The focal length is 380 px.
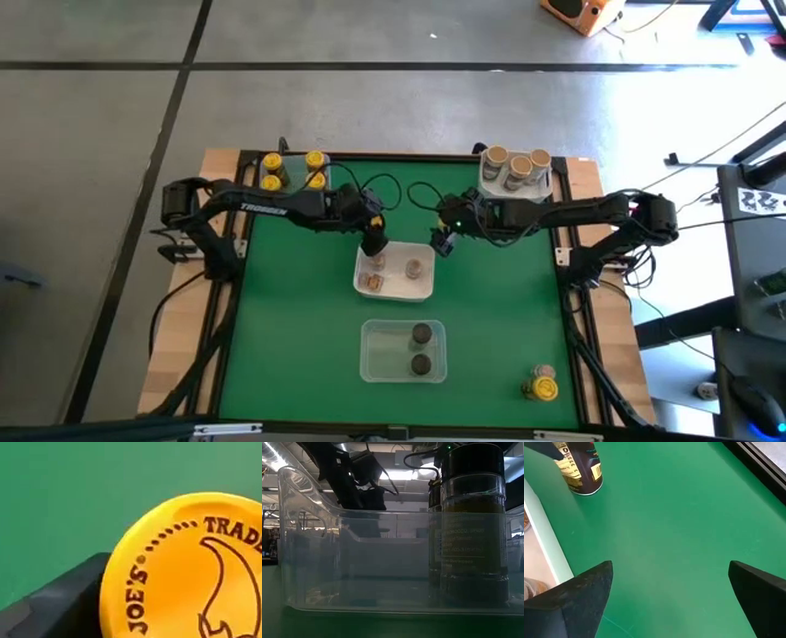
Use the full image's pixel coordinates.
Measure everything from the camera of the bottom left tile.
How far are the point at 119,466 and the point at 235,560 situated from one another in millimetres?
134

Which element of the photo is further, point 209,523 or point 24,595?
point 24,595

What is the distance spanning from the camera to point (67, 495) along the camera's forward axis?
20.6 cm

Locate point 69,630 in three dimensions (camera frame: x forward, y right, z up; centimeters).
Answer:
(7.9, -1.2, -1.8)

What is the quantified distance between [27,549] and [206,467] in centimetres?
10.2

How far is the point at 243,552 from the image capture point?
81 millimetres

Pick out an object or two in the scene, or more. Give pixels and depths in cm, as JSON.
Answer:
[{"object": "yellow lid", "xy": [214, 609], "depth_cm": 7.8}]

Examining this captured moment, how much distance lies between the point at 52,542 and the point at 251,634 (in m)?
0.143

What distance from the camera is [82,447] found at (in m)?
0.210

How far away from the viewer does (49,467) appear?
211 mm

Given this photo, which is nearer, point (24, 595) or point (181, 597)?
point (181, 597)

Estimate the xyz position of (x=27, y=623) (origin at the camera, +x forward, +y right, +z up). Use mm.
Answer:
(68, -17, -14)

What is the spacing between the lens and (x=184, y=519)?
0.084 metres

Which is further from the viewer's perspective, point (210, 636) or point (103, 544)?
point (103, 544)

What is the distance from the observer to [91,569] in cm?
9.5

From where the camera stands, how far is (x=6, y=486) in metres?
0.213

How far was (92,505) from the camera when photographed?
0.202 meters

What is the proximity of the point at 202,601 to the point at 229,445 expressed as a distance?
0.139 metres
